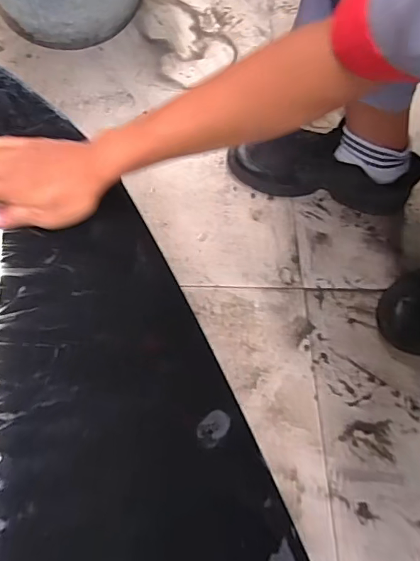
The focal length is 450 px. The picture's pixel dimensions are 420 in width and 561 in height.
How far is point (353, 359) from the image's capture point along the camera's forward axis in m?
0.75

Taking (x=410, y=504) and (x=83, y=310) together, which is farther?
(x=410, y=504)

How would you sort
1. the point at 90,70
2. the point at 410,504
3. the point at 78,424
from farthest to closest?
the point at 410,504 → the point at 90,70 → the point at 78,424

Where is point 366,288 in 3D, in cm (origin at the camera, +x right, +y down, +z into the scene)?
(22.6, -0.4, 76.4)

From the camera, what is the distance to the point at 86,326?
0.41 metres

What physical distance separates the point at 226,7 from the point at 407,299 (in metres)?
0.56

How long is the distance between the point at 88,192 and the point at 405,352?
1.825 ft

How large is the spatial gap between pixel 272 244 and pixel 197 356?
334 mm

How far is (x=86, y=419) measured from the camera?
1.317 ft

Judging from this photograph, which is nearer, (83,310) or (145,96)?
(83,310)

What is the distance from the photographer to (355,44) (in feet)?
1.00

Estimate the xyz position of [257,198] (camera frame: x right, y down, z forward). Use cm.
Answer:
(7.3, -13.7, 73.3)

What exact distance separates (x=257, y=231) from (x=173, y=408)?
0.37 metres

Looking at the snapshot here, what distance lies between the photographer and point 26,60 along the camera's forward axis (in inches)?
25.65

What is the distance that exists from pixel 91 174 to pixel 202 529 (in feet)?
0.97

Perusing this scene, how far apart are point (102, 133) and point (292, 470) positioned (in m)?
0.52

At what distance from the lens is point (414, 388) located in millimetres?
766

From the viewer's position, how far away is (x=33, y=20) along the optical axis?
58.4cm

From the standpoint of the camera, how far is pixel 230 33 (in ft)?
2.46

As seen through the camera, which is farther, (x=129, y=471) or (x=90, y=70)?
(x=90, y=70)

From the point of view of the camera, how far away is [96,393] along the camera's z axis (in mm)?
407

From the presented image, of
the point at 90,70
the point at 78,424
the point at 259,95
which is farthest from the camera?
the point at 90,70

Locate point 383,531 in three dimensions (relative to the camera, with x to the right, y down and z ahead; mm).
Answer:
(202, 291, 735)
